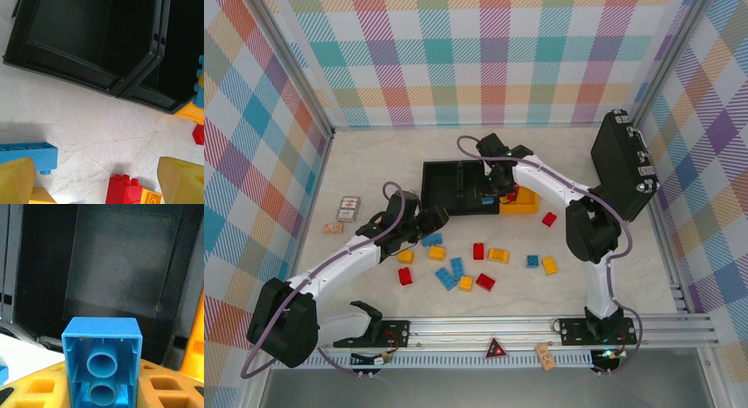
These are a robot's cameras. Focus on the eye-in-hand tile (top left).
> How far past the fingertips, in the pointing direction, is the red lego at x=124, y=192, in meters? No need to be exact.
The red lego at x=124, y=192 is 0.07m ahead.
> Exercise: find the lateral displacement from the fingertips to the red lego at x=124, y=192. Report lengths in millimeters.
Estimate: 36mm to the right.
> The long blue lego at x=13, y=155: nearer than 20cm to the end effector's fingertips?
Yes
